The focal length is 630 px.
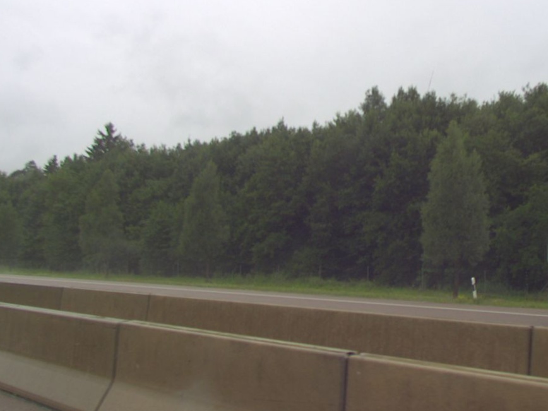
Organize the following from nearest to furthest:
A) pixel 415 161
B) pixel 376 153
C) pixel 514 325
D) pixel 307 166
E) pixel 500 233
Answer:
pixel 514 325, pixel 500 233, pixel 415 161, pixel 376 153, pixel 307 166

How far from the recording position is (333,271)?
5790 cm

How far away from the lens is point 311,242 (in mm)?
59363

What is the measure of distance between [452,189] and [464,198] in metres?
0.88

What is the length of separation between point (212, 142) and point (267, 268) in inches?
969

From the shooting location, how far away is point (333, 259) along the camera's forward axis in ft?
194

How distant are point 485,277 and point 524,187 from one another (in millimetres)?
6879

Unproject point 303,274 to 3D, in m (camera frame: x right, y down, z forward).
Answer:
(2.77, 6.25, 58.26)

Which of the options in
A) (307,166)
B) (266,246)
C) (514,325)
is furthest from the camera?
(307,166)

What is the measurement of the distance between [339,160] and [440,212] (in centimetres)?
2296

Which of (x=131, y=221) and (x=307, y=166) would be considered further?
(x=131, y=221)

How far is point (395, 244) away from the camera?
49.8 metres

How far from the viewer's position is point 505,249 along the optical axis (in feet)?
132

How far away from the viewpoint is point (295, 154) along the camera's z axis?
6769 cm

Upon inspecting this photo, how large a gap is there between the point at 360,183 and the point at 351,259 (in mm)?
7200

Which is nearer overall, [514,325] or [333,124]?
[514,325]

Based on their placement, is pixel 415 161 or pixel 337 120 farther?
pixel 337 120

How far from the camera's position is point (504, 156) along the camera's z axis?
44.2 m

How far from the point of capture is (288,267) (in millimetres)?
59939

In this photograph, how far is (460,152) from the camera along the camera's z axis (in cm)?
3562

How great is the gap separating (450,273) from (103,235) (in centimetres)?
3734

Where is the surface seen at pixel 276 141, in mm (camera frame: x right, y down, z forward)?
(403, -7342, 75750)

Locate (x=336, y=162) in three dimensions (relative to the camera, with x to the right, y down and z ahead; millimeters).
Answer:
(5844, -3831, 58128)
